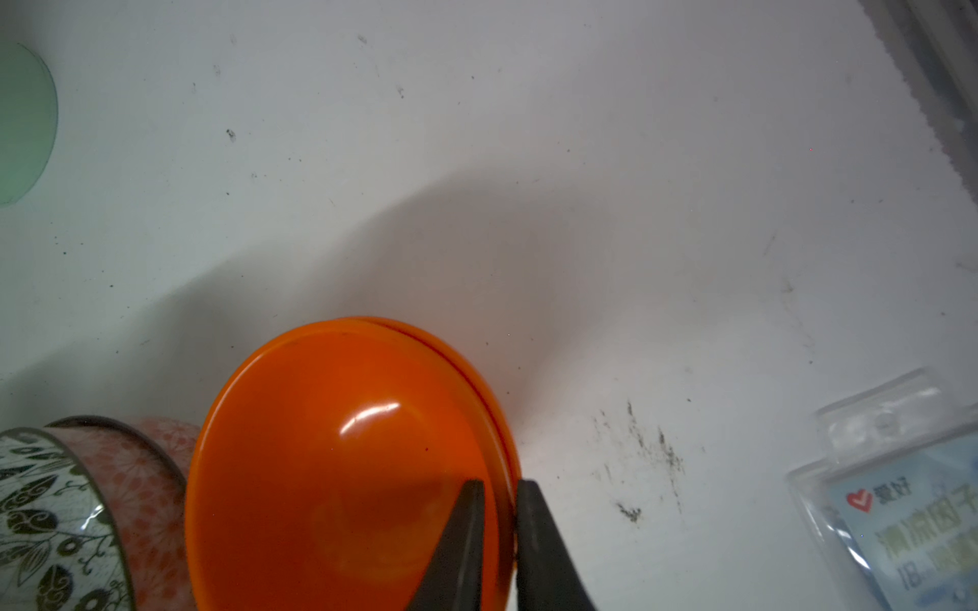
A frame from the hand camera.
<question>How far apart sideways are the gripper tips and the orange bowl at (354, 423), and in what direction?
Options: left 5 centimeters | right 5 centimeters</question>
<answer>left 5 centimeters</answer>
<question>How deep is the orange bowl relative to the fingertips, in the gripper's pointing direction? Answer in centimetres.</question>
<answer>4 centimeters.</answer>
